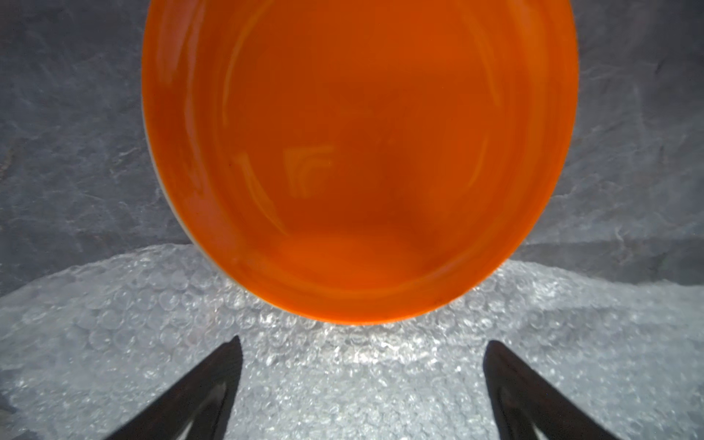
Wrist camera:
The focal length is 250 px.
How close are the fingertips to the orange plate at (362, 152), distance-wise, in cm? ~7.8 centimetres
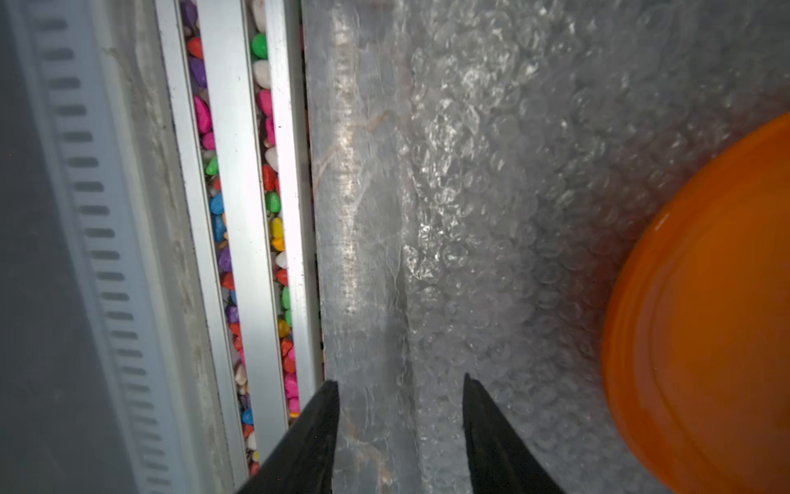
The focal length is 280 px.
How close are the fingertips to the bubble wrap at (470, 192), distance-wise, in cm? ~7.8 centimetres
